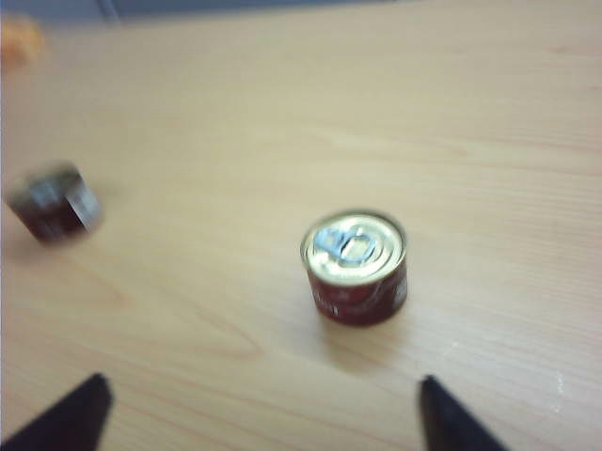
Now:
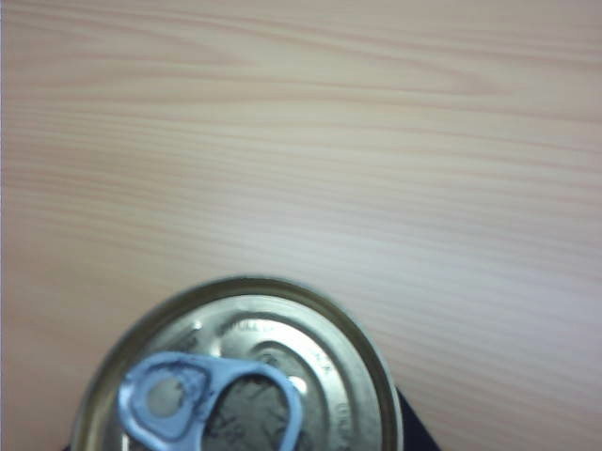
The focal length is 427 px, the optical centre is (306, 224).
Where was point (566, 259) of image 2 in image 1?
[478, 225]
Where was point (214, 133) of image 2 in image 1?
[311, 175]
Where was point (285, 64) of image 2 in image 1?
[349, 143]
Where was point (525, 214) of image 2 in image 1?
[462, 207]
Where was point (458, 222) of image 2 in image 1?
[429, 211]
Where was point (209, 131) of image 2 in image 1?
[308, 174]
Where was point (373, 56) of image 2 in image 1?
[397, 138]
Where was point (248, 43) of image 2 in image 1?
[329, 133]
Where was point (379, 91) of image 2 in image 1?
[398, 155]
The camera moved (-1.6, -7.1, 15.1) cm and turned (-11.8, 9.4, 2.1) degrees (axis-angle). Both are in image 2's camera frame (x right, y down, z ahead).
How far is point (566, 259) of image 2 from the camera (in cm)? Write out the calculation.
In image 1: (478, 225)
Lens distortion: small
With the camera's turn undone = (478, 225) rotated by (11.8, -9.4, -2.1) degrees = (402, 133)
Shift in x = 402 - 566 = -164 px
Pixels from centre = 402 - 306 = 96 px
Depth = (focal length * move right - pixels from centre * move ahead) / shift = (427 * (-1.6) - 96 * 15.1) / (-164) = (-683.2 - 1449.6) / (-164) = -2132.8 / (-164) = 13.0 cm
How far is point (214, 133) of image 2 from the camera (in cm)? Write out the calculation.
In image 1: (311, 175)
Lens distortion: small
With the camera's turn undone = (311, 175) rotated by (11.8, -9.4, -2.1) degrees = (235, 82)
Shift in y = 82 - 133 = -51 px
Pixels from centre = 82 - 224 = -142 px
Depth = (focal length * move down - pixels from centre * move ahead) / shift = (427 * (-7.1) - (-142) * 15.1) / (-51) = (-3031.7 - (-2144.2)) / (-51) = -887.5 / (-51) = 17.4 cm
